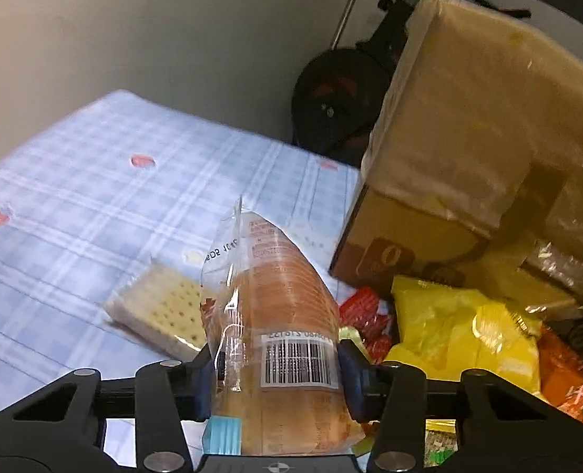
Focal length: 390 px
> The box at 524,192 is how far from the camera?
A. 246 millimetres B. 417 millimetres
A. 246 millimetres
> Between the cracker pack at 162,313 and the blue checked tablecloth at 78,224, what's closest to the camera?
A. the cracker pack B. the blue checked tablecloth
A. the cracker pack
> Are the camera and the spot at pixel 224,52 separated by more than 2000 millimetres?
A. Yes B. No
B. No
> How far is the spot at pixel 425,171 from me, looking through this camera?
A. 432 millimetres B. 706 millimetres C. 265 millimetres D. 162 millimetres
C. 265 millimetres
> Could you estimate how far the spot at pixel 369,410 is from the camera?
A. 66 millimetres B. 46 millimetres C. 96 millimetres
C. 96 millimetres
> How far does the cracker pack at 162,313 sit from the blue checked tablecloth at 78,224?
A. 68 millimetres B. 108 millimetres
B. 108 millimetres
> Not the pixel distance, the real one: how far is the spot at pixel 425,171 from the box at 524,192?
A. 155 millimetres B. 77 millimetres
B. 77 millimetres
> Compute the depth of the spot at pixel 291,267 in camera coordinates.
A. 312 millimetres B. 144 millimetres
B. 144 millimetres
